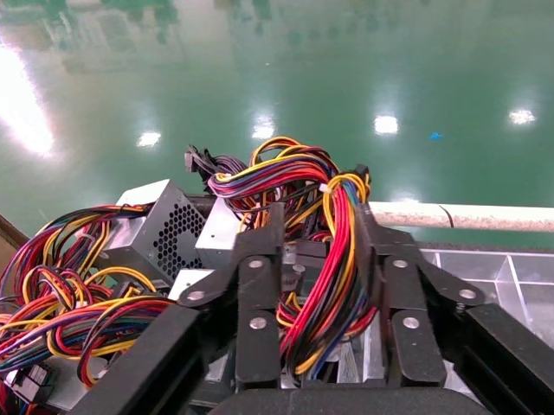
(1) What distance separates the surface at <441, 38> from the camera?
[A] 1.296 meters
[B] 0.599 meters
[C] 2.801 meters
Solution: C
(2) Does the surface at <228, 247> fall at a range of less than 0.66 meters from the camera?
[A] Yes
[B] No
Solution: A
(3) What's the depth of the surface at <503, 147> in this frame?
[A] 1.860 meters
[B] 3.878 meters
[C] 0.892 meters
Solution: A
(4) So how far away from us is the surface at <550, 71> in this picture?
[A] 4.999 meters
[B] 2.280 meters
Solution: B
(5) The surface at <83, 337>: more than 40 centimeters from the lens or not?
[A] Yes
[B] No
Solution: B
